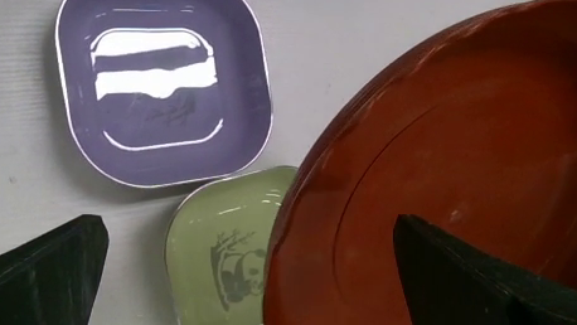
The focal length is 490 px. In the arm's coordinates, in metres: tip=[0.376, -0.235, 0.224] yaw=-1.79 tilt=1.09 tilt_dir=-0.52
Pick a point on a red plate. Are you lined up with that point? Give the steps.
Red plate: pixel (478, 135)
Where the gripper would land if it went straight down: (102, 227)
Error right in the picture ≈ 0.079 m
Error up in the picture ≈ 0.031 m
Picture right, in the arm's axes = (cos(yaw), sin(yaw)) = (cos(-1.79), sin(-1.79)) = (-0.217, -0.976)
Picture up, in the arm's axes = (-sin(yaw), cos(yaw)) = (0.976, -0.217)
Move = error right × picture right + error up × picture up = 0.079 × (-0.217, -0.976) + 0.031 × (0.976, -0.217) = (0.013, -0.084) m
New position = tip + move = (0.376, -0.235) + (0.013, -0.084) = (0.389, -0.319) m
Length of the move = √(0.013² + (-0.084)²) = 0.085 m
Lined up (within 0.02 m)? 0.085 ≥ 0.02, so no
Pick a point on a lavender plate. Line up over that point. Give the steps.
Lavender plate: pixel (164, 74)
Where the gripper would land if it went straight down: (102, 227)
Error right in the picture ≈ 0.039 m
Error up in the picture ≈ 0.111 m
Picture right, in the arm's axes = (cos(yaw), sin(yaw)) = (cos(-1.79), sin(-1.79)) = (-0.217, -0.976)
Picture up, in the arm's axes = (-sin(yaw), cos(yaw)) = (0.976, -0.217)
Move = error right × picture right + error up × picture up = 0.039 × (-0.217, -0.976) + 0.111 × (0.976, -0.217) = (0.100, -0.062) m
New position = tip + move = (0.376, -0.235) + (0.100, -0.062) = (0.476, -0.297) m
Length of the move = √(0.100² + (-0.062)²) = 0.118 m
Already lined up (within 0.02 m)? 0.118 ≥ 0.02, so no
